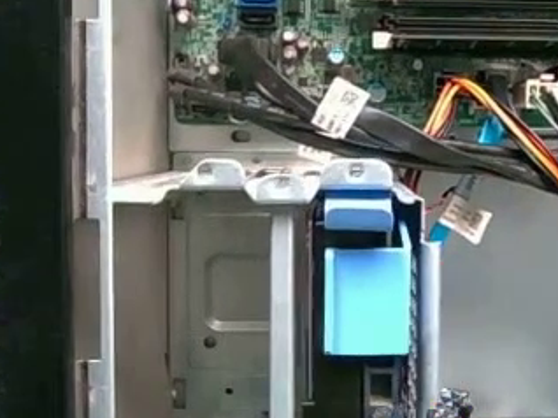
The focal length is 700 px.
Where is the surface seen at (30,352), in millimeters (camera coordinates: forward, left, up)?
(159, 53, -30)

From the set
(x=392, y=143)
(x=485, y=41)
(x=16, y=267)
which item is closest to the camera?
(x=16, y=267)

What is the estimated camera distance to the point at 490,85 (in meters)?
0.268

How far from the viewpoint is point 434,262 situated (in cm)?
17.9

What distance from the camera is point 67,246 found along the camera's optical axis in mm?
158

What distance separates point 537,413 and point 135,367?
0.192 metres

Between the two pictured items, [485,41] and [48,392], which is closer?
[48,392]

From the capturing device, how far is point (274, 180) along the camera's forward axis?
16.9 cm

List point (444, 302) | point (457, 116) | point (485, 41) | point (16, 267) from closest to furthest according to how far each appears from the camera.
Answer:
point (16, 267) → point (485, 41) → point (457, 116) → point (444, 302)

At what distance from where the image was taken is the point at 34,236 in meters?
0.156

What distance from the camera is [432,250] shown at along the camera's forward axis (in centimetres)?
17.8

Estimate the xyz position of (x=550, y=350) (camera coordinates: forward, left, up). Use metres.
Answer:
(0.327, -0.131, -0.069)

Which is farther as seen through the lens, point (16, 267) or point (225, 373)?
point (225, 373)

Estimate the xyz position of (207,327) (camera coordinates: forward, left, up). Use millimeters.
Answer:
(331, 32, -54)

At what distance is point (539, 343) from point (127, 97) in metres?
0.221

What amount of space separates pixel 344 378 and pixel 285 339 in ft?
0.059

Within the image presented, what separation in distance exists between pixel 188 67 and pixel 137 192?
138mm

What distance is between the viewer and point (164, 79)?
0.302 metres

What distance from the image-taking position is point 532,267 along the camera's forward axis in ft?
1.060

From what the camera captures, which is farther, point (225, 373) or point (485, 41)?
point (225, 373)

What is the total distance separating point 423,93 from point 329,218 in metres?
0.153

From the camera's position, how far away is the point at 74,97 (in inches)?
6.17

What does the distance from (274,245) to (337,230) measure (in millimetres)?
16
